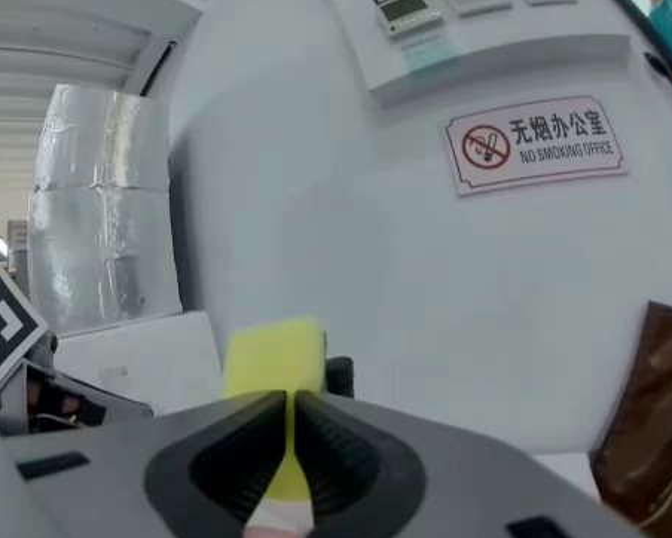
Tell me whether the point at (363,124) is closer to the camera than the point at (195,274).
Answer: Yes.
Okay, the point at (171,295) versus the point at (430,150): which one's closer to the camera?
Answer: The point at (430,150).
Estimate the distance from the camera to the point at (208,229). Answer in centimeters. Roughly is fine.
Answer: 55 centimetres.
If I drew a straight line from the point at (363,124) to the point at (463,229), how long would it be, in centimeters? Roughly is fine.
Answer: 23 centimetres.
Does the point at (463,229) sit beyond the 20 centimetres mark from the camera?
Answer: Yes.
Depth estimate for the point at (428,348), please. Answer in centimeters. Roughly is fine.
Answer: 31 centimetres.
